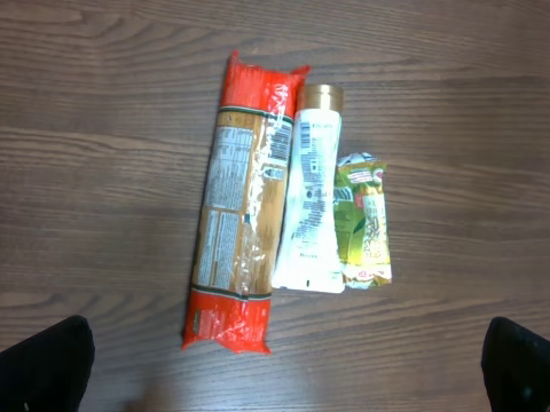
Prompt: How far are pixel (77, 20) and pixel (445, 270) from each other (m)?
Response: Best guess: 0.485 m.

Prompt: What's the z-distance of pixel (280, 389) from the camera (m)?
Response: About 0.410 m from the camera.

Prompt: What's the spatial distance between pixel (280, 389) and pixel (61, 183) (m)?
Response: That's roughly 0.316 m.

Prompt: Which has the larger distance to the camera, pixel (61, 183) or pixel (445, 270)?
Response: I think pixel (445, 270).

